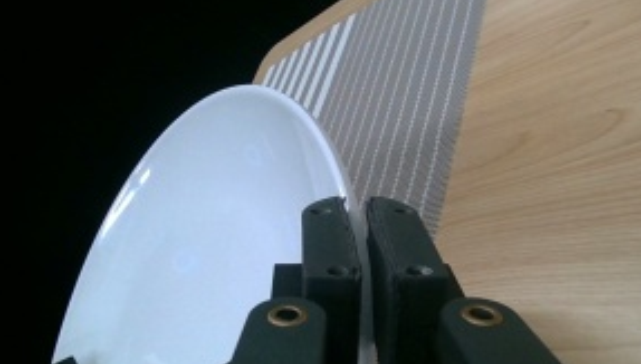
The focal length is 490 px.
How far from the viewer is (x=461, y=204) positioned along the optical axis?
0.243 m

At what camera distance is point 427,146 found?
0.286 m

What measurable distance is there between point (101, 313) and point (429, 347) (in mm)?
197

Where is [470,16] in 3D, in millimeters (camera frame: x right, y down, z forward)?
(97, -107, 322)

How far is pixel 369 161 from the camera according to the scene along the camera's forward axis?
32.2 centimetres

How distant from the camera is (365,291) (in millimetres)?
87

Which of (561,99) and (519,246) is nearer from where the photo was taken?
(519,246)

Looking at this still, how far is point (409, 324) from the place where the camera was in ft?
0.244

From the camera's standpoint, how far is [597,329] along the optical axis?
0.542 feet

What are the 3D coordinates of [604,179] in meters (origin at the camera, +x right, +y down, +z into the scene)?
(0.112, -0.001, 0.193)

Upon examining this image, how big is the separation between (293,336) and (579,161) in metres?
0.184

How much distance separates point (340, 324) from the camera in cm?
7.6

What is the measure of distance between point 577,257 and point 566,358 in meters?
0.039

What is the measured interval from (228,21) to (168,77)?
0.214 meters

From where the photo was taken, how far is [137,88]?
1.149 metres

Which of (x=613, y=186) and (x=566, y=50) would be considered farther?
(x=566, y=50)

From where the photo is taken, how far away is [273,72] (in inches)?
22.03

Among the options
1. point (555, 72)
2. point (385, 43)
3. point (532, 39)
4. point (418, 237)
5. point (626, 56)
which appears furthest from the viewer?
point (385, 43)

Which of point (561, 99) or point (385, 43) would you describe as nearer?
point (561, 99)

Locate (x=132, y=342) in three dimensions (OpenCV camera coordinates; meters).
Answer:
(-0.085, 0.073, 0.216)

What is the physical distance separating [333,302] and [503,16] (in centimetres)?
27.2

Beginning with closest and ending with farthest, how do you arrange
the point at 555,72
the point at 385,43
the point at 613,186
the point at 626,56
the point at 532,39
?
1. the point at 613,186
2. the point at 626,56
3. the point at 555,72
4. the point at 532,39
5. the point at 385,43

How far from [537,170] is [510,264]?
1.80 inches
